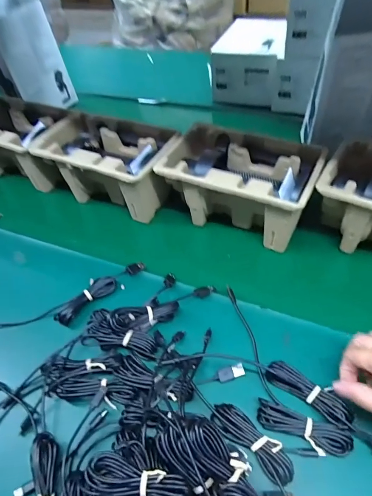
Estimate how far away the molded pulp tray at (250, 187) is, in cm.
52.3
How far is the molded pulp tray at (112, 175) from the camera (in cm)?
58.6
